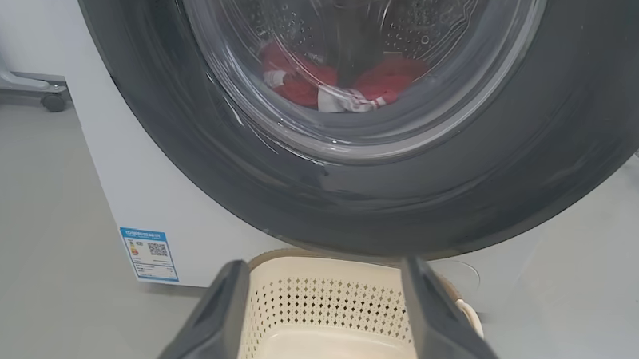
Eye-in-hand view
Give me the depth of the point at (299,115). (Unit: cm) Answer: 45.6 cm.
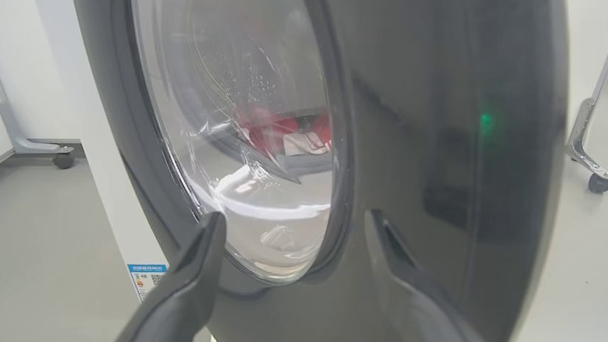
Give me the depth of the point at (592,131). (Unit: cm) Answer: 140.9 cm.
